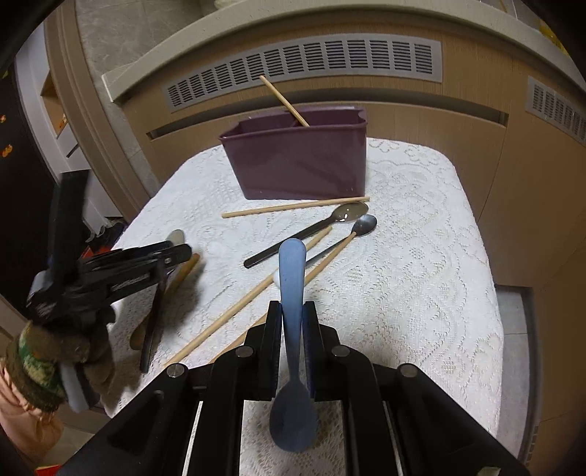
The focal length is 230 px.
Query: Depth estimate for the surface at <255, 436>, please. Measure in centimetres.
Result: 13.1 centimetres from the camera.
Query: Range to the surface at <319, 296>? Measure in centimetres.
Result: Close to 20.7 centimetres.
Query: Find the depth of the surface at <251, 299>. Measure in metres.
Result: Somewhere near 0.219 metres.
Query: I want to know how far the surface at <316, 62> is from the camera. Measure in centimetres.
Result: The surface at <316, 62> sits about 29.2 centimetres away.
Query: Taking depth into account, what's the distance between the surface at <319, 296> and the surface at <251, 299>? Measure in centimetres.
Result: I get 6.7 centimetres.
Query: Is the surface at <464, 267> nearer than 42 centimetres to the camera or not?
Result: yes
